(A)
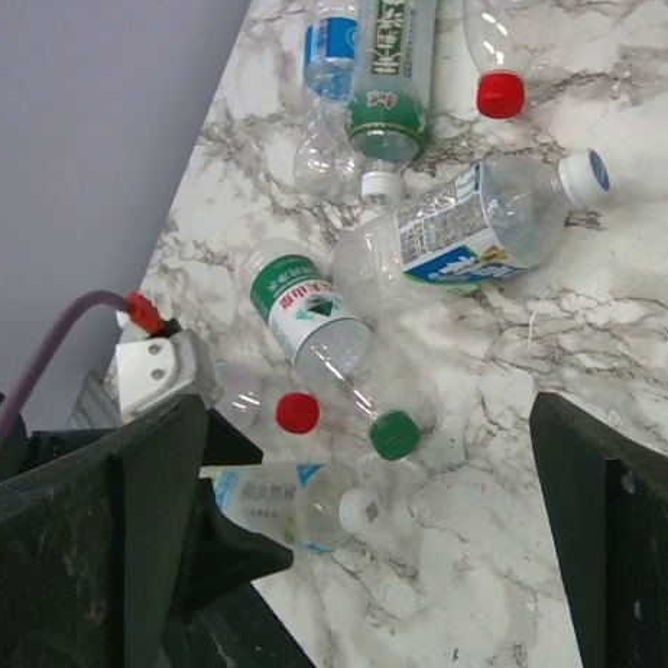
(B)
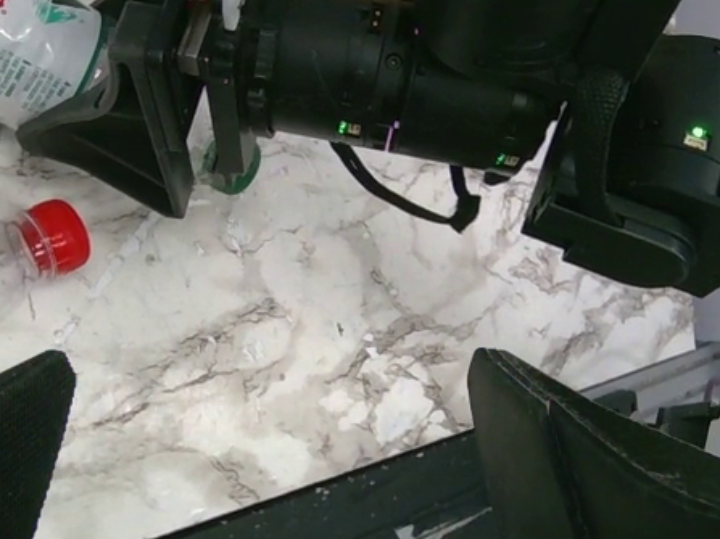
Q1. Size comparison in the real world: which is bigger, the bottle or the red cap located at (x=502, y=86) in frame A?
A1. The bottle.

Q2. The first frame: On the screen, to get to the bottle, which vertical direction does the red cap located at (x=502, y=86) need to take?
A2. Down.

